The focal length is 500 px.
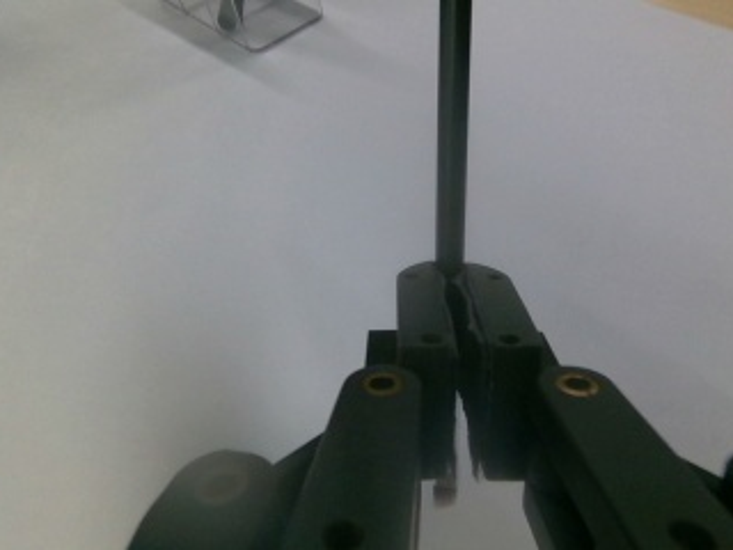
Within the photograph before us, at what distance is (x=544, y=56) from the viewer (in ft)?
0.904

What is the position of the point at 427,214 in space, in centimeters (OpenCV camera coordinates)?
(2.7, -2.7, 21.9)

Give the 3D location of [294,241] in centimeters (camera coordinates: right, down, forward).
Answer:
(-3.1, -1.5, 22.0)

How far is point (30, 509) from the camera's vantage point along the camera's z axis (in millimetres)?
169

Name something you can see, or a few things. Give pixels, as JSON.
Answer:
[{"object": "organiser", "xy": [246, 17]}, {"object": "thin dark stick-like brush handle", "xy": [452, 127]}]

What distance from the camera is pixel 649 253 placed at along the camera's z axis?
191 millimetres

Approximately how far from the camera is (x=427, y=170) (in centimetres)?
23.5

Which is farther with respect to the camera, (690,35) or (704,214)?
(690,35)

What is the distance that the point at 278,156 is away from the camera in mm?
254

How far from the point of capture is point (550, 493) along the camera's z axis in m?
0.064

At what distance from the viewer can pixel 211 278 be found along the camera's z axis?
0.214m

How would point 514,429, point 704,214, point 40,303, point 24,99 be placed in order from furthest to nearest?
point 24,99 → point 40,303 → point 704,214 → point 514,429

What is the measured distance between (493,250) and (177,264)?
0.135m

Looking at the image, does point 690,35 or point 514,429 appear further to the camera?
point 690,35

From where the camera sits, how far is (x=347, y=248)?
21.4cm

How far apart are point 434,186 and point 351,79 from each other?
10.0cm

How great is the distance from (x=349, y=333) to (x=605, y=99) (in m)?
0.182

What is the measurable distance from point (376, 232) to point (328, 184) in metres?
0.039
